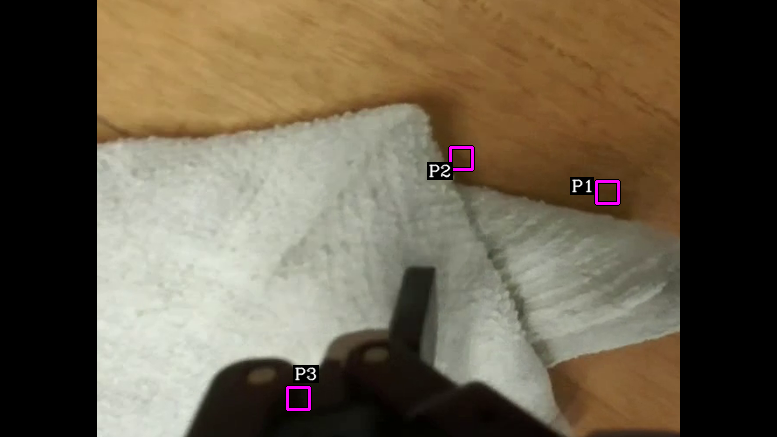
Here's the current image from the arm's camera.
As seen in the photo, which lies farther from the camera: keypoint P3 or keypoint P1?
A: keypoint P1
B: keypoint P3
A
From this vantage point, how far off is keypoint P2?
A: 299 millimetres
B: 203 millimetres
B
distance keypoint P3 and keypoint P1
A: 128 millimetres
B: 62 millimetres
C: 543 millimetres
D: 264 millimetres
A
